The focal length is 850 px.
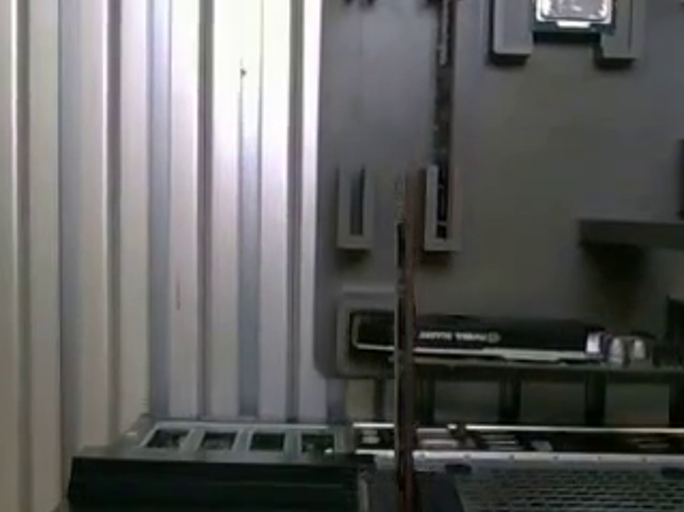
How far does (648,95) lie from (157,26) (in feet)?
0.71

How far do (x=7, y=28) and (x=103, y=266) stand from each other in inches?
4.38

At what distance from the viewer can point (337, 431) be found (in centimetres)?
36.1

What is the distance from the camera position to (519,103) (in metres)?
0.37

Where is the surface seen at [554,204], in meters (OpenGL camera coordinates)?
(0.093, 0.022, -0.372)

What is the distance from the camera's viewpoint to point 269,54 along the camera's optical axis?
1.223ft

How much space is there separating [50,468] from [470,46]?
263 millimetres

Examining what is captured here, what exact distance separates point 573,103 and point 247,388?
0.625 ft

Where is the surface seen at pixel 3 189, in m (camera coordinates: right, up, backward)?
(-0.148, 0.029, -0.371)

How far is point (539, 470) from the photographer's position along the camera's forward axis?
0.32 meters

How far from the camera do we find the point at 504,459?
32.5 cm

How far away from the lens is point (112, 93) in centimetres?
37.1

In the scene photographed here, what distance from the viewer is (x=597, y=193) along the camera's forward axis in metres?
0.37

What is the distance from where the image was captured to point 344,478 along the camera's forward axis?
24.2 cm

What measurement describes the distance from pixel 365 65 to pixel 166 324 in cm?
14.3

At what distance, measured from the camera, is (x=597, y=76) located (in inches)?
14.57

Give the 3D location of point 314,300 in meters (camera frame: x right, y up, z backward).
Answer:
(-0.012, -0.020, -0.374)

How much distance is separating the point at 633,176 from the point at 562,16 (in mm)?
76
